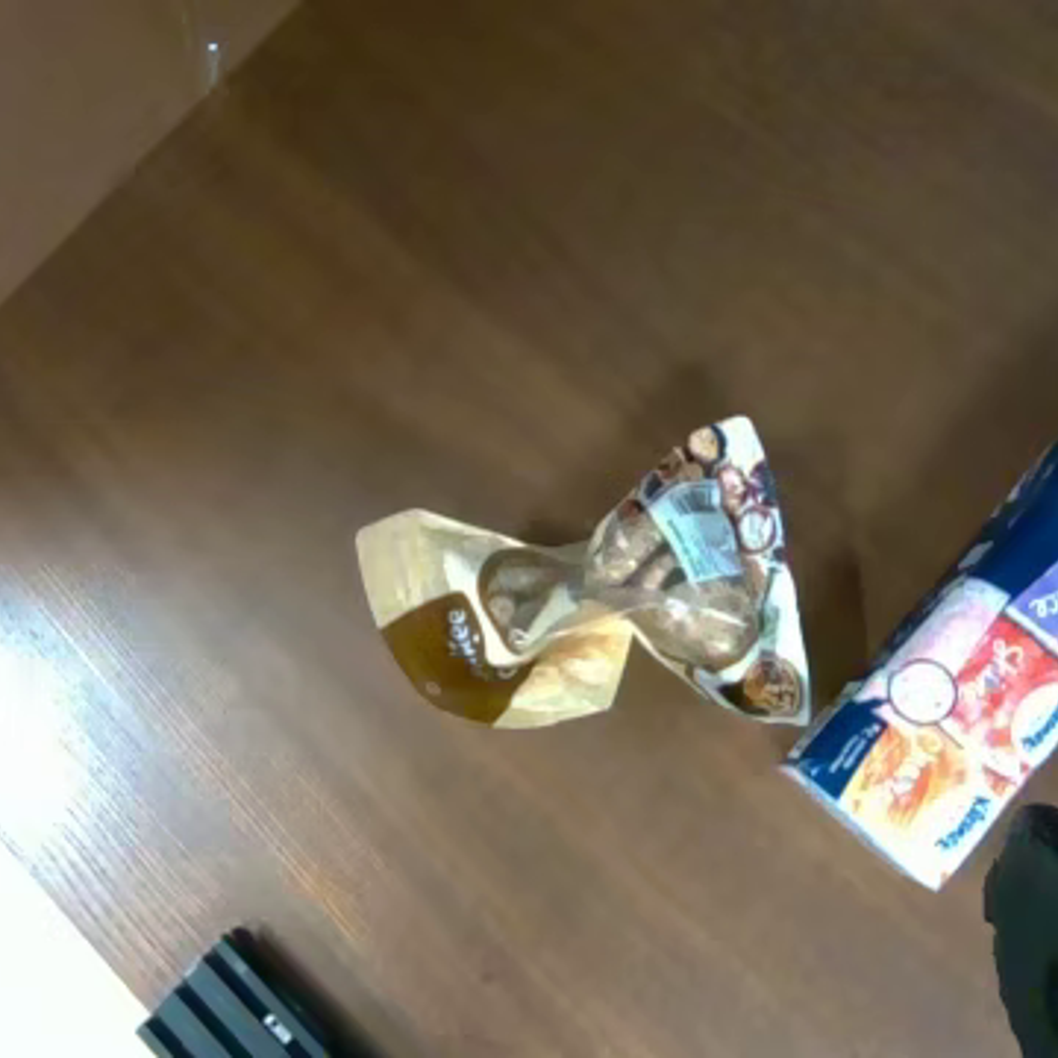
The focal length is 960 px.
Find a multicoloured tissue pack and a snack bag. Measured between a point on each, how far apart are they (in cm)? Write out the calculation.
Multicoloured tissue pack: pixel (938, 733), depth ≈ 39.7 cm
Snack bag: pixel (515, 618), depth ≈ 44.3 cm
Gap in the image plane ≈ 18.2 cm
Depth gap = 44.3 - 39.7 = 4.6 cm
Total distance = sqrt(gap in the image plane^2 + depth gap^2) = sqrt(18.2^2 + 4.6^2) = 18.8 cm
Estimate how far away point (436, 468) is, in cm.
51.3
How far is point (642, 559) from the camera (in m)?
0.439
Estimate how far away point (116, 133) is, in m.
0.552
